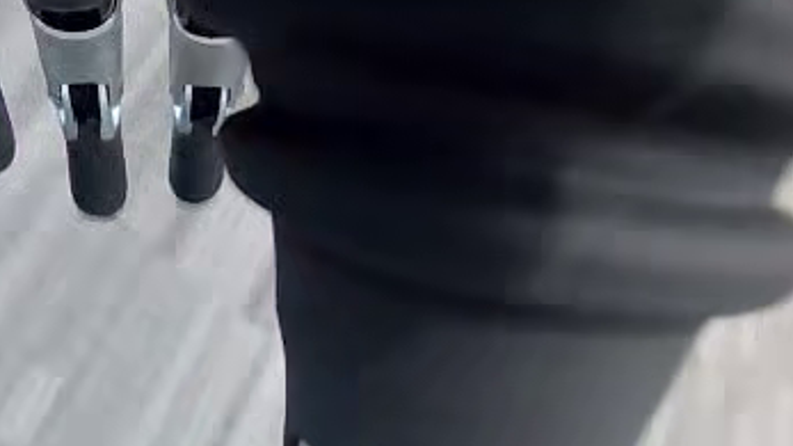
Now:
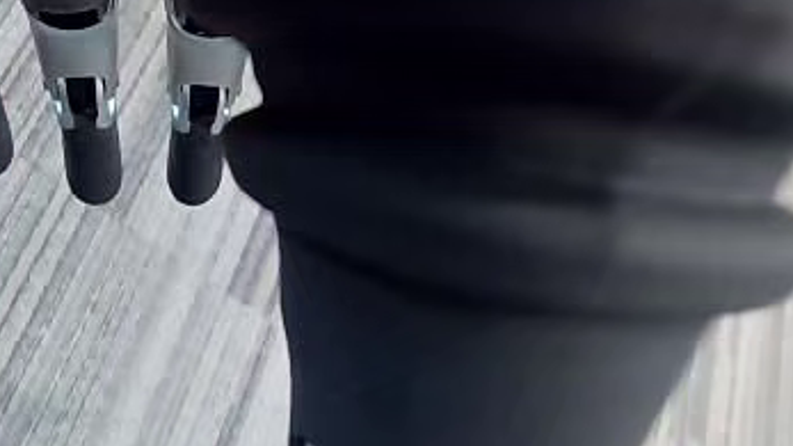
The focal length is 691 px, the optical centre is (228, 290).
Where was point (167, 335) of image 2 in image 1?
[198, 340]
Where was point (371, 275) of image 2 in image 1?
on the gripper
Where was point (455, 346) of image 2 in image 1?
on the gripper
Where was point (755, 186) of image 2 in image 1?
on the gripper
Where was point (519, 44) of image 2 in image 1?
on the gripper
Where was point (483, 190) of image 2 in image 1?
on the gripper
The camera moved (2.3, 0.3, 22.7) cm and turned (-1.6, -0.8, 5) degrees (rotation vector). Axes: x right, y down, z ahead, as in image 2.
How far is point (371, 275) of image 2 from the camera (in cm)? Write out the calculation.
In image 1: it moves with the camera, so can't triangulate
Depth ≈ 6.9 cm
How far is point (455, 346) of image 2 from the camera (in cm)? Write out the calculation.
In image 1: it moves with the camera, so can't triangulate
Depth ≈ 6.8 cm
